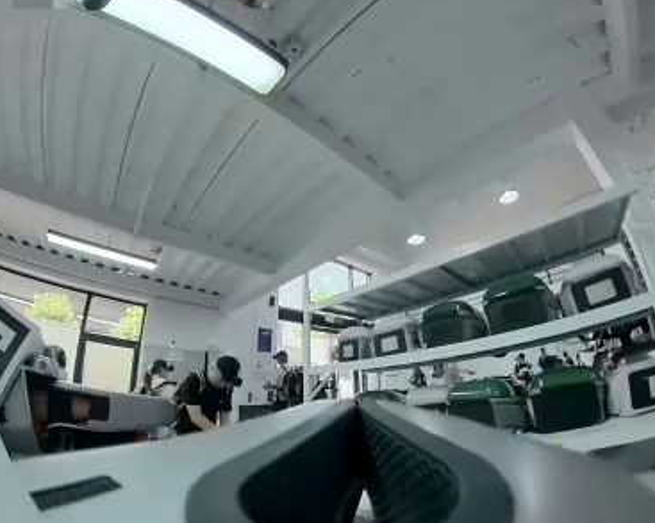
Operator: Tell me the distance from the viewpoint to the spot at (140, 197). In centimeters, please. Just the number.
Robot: 229.5
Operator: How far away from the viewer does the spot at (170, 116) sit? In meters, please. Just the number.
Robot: 1.596
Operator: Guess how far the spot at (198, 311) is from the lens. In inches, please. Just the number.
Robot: 177.7
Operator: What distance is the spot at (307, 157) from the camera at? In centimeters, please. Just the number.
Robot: 198.7
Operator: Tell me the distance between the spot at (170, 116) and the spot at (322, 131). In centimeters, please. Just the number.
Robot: 103.1
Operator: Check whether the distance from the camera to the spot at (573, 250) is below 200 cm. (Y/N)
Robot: Y.
